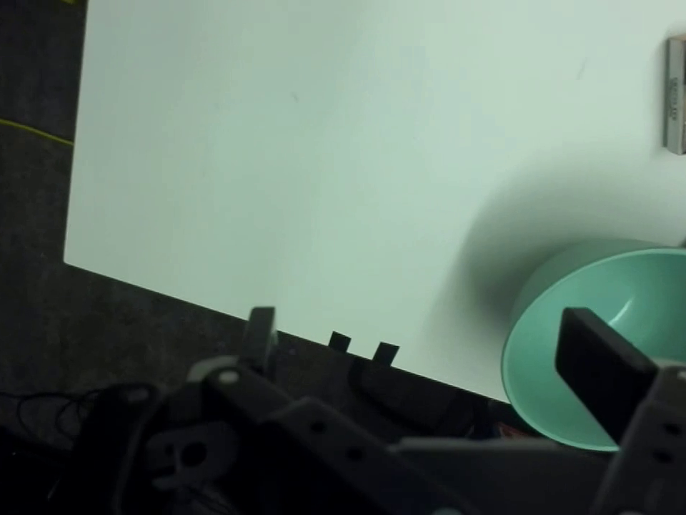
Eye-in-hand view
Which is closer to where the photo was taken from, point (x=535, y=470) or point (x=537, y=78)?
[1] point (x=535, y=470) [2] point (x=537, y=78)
[1] point (x=535, y=470)
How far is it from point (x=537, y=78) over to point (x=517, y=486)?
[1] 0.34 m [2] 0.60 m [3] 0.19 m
[1] 0.34 m
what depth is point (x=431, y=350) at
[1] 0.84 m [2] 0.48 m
[2] 0.48 m
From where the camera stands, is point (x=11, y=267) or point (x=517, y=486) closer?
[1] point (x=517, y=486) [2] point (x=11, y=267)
[1] point (x=517, y=486)
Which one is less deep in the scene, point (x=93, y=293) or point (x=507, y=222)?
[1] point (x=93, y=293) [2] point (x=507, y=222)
[2] point (x=507, y=222)
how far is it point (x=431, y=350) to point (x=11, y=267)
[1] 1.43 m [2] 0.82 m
[1] 1.43 m
